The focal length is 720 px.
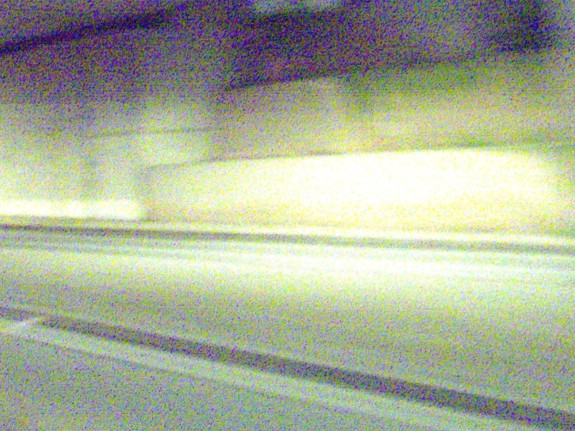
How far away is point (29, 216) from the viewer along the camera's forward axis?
19.4 m

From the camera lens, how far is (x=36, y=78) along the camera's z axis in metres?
18.9

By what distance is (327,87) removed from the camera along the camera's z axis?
16410 mm

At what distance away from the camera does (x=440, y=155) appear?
14196mm

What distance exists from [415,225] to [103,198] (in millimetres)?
7882

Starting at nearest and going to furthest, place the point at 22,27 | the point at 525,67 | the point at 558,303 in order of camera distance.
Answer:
the point at 558,303 → the point at 525,67 → the point at 22,27

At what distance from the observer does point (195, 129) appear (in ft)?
58.5

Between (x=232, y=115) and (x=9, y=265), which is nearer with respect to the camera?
(x=9, y=265)

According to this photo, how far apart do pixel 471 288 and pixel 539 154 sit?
656cm

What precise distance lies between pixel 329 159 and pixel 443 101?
2475mm

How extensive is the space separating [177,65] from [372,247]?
7.41 meters

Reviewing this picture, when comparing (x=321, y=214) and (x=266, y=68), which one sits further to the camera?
(x=266, y=68)

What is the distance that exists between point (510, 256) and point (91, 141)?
35.5 ft

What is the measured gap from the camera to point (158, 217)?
56.8ft

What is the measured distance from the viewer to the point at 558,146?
13354 millimetres

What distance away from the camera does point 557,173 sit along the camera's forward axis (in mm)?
13391

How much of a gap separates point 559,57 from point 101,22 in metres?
10.2

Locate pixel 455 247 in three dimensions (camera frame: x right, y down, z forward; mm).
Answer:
(2644, 482, 12785)

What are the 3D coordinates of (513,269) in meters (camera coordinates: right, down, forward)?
(2.74, 0.64, 10.04)

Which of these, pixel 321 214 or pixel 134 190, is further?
pixel 134 190

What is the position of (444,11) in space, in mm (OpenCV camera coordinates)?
(3249, -4263, 16324)

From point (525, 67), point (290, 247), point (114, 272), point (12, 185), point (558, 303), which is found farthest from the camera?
point (12, 185)

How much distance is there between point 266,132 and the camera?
17.2 m
